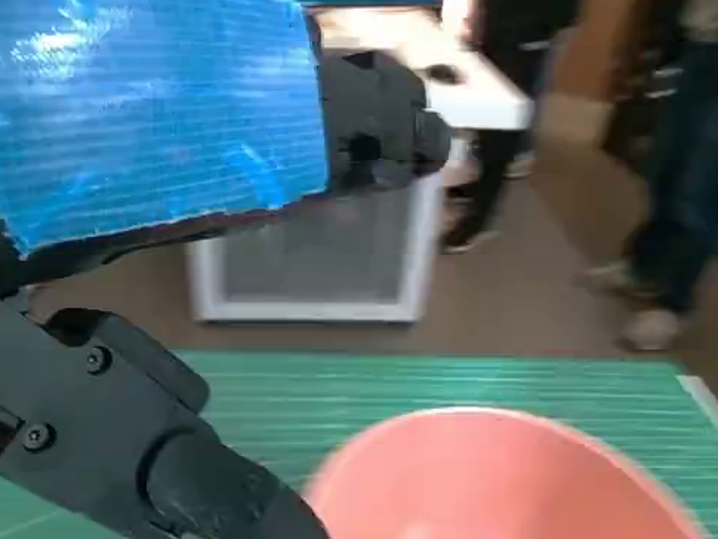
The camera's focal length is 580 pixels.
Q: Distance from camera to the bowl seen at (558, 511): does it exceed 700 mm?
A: Nope.
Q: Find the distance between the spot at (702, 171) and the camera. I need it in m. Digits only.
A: 1.554
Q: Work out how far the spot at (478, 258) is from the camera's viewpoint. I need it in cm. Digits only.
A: 213.8
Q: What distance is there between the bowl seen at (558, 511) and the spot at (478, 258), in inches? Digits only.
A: 72.2
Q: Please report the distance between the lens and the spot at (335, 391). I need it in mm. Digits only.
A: 479
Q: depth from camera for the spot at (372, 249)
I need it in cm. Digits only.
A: 161.2
